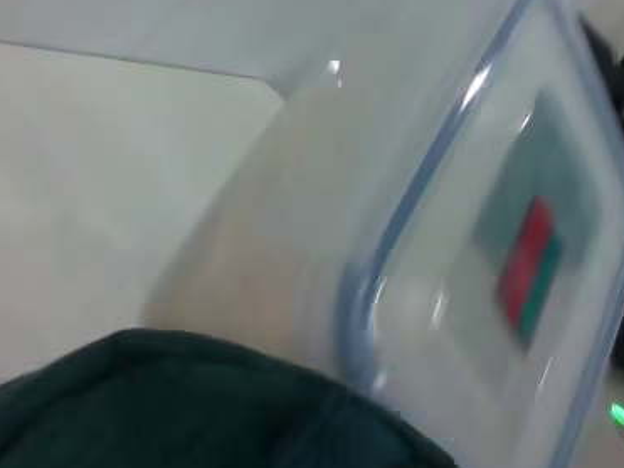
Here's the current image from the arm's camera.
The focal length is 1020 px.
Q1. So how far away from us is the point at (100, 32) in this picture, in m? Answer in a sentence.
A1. The camera is separated from the point at (100, 32) by 0.622 m.

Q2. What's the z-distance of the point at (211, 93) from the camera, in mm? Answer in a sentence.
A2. The distance from the camera to the point at (211, 93) is 765 mm.

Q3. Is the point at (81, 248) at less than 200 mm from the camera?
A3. no

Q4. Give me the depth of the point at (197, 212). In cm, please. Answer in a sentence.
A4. In this image, the depth of the point at (197, 212) is roughly 64.4 cm.

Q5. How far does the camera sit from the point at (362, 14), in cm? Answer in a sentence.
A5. The z-distance from the camera to the point at (362, 14) is 85.2 cm.

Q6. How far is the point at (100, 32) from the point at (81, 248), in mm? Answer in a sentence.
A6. Going straight from the point at (100, 32) to the point at (81, 248) covers 164 mm.

